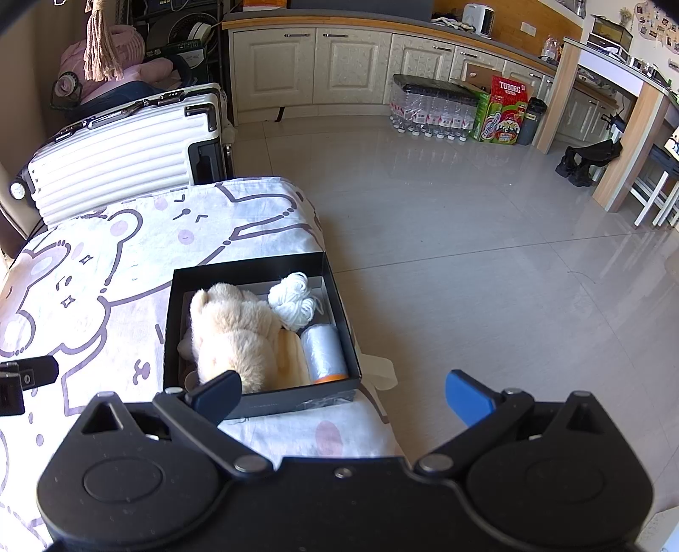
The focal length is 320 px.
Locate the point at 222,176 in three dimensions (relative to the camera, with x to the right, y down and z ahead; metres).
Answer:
(-0.267, -0.255, 0.612)

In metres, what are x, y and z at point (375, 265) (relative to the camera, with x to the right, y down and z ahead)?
(0.068, -0.068, 0.731)

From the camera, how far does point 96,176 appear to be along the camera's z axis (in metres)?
0.473

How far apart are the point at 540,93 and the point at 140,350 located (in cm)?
224.0

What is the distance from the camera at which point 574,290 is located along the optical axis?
74.7cm

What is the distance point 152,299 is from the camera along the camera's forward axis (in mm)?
403

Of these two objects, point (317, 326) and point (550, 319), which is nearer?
point (317, 326)

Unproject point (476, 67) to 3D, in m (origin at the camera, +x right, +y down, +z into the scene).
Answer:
(0.673, -1.177, 1.220)

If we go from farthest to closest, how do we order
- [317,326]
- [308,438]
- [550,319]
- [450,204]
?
1. [450,204]
2. [550,319]
3. [317,326]
4. [308,438]

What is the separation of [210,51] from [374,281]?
1.154 m

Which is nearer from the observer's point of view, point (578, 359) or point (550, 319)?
point (578, 359)

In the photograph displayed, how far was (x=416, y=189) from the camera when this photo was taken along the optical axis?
96.7 centimetres

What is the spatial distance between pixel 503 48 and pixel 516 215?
1.092 m

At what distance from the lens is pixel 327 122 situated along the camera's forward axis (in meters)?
1.284

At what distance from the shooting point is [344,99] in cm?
128.0

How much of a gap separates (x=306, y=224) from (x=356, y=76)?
109.4cm

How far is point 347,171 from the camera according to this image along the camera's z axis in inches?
39.33

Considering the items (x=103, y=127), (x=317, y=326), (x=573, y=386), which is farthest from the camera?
(x=573, y=386)

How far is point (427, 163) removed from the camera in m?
1.100

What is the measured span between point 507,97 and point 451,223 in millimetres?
934

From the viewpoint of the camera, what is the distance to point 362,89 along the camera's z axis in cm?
125.7

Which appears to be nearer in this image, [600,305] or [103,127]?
[103,127]

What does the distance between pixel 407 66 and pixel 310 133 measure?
23.76 inches
